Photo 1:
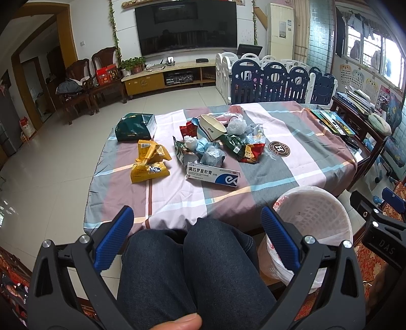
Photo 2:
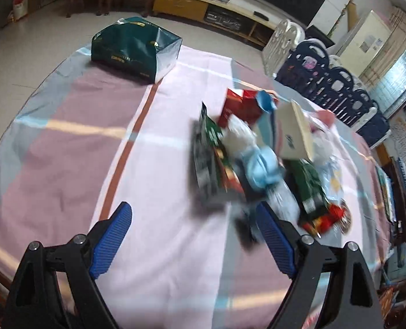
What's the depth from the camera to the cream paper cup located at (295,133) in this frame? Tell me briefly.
Maybe 21 centimeters.

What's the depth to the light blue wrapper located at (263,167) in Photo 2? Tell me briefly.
About 21 centimeters.

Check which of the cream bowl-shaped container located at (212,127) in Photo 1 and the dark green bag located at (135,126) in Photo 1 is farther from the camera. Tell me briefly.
The dark green bag, by depth.

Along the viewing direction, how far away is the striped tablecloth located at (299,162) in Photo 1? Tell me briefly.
44 centimeters or so.

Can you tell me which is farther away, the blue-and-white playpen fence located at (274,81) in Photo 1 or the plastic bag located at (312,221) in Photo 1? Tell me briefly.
The blue-and-white playpen fence, I'd say.

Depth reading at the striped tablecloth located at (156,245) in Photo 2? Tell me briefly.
Somewhere near 17 centimeters.

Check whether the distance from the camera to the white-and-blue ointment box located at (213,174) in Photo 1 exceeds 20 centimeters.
Yes

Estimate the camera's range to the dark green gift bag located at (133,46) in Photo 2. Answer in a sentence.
The camera is 23 centimeters from the dark green gift bag located at (133,46) in Photo 2.

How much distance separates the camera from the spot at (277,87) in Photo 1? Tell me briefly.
155 centimeters or so.

